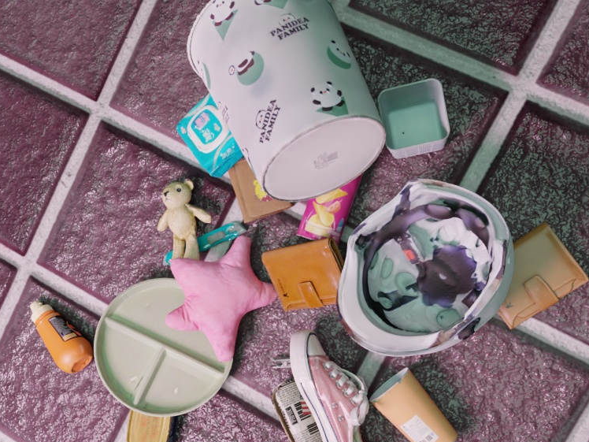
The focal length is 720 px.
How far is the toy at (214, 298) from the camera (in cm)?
115.4
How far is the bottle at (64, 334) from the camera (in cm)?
127.0
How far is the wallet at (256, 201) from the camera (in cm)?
117.8
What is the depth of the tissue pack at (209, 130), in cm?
116.6
